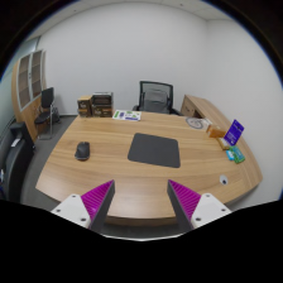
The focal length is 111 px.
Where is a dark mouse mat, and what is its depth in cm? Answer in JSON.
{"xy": [153, 149], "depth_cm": 56.4}
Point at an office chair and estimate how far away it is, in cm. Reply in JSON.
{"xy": [154, 96], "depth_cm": 115.5}
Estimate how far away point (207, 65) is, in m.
1.327
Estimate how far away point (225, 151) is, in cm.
61.6
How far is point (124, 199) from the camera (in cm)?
36.3
